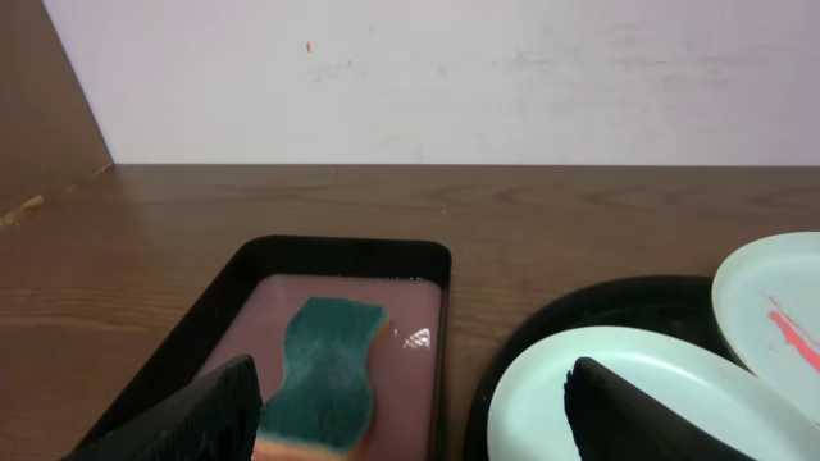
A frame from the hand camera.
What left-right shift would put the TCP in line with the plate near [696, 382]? 18.4 cm right.
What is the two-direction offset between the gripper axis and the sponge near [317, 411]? You'd go 5.5 cm left and 12.5 cm down.
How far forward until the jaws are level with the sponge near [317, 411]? Around 9.7 cm to go.
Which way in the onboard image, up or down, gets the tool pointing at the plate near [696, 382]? The gripper should go down.
